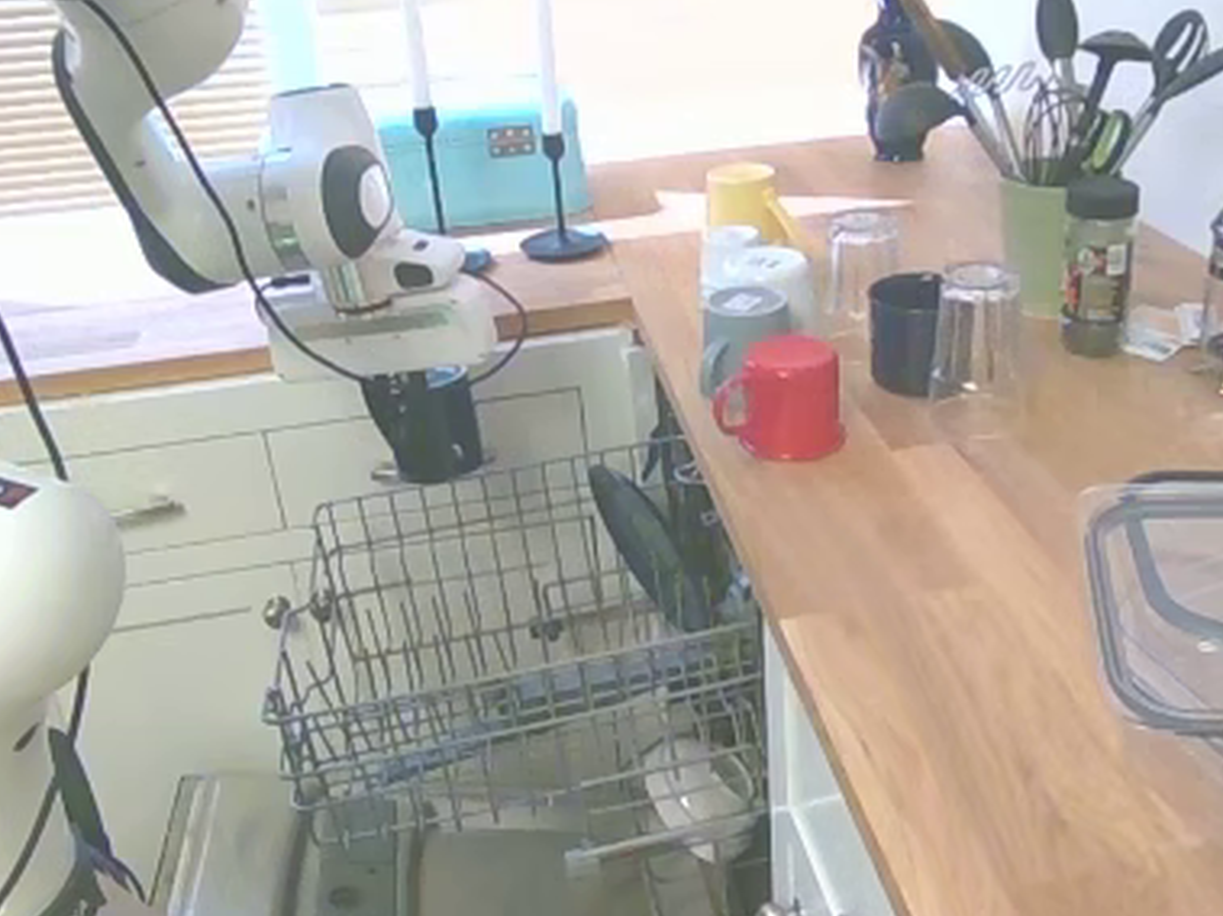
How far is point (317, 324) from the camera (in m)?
1.109
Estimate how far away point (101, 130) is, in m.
0.844
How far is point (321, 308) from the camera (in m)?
1.099
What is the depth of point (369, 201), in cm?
97.7
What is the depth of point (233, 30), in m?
0.781
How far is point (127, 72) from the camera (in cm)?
77.9
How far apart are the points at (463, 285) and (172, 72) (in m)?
0.350
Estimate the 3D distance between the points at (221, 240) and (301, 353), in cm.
19.5
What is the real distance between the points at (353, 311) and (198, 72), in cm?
32.6
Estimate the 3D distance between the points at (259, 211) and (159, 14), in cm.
22.3
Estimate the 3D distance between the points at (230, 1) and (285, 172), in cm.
19.4
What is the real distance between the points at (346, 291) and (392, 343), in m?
0.067
